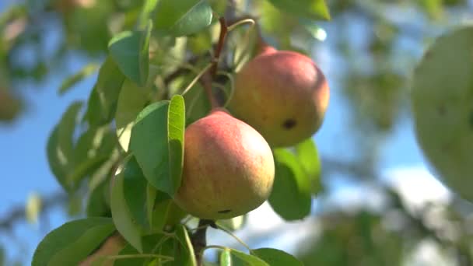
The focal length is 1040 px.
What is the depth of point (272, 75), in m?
0.720
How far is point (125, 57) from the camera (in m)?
0.679
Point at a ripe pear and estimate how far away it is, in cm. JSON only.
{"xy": [224, 168], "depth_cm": 62.2}
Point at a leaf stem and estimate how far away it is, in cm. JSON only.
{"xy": [234, 236], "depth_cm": 69.3}
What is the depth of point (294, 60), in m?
0.735
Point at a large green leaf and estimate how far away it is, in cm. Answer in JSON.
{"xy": [160, 143], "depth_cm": 62.9}
